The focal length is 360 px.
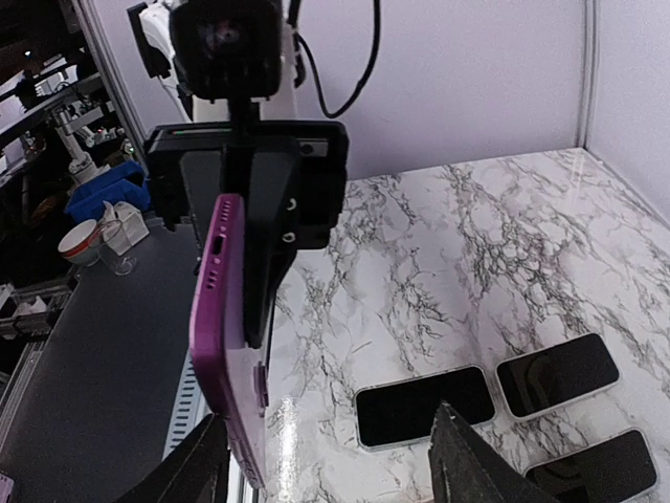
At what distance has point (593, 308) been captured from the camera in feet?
1.276

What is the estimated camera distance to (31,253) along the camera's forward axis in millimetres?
2225

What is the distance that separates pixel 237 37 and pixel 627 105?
2.647 feet

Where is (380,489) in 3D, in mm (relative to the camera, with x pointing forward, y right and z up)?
(301, 54, -238)

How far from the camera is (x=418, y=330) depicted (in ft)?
1.442

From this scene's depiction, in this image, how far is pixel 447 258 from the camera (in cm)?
52.4

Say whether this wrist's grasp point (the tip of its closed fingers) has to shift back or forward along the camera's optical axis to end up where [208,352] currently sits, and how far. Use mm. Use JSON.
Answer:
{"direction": "back", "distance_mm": 18}

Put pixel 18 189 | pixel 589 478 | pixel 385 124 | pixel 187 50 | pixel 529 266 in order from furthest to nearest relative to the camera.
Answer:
pixel 18 189 → pixel 385 124 → pixel 529 266 → pixel 589 478 → pixel 187 50

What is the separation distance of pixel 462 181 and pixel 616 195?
324mm

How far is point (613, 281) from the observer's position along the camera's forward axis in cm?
40.9

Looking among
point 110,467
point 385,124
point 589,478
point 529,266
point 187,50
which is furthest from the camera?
point 385,124

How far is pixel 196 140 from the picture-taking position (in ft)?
0.495

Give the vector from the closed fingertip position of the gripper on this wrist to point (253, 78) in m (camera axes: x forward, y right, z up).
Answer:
(0.028, -0.028, 0.115)

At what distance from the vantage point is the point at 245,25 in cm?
10.0

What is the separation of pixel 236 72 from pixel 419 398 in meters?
0.357

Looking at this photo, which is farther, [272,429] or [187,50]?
[272,429]

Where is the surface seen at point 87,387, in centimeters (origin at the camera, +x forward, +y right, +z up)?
(46.6, -38.6, -22.3)

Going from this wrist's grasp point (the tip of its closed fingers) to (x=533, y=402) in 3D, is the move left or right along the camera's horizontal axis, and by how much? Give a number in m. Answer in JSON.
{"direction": "right", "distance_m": 0.218}

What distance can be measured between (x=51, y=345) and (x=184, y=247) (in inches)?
13.84

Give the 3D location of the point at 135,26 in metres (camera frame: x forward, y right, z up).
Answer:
(0.355, -0.243, 0.283)

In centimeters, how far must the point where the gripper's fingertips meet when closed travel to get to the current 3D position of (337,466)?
29.2

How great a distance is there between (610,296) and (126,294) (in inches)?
32.26

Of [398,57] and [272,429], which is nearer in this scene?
[272,429]

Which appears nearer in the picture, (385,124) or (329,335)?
(329,335)

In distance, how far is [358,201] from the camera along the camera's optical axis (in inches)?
27.25

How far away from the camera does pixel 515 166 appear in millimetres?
677

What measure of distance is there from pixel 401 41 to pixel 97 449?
855 millimetres
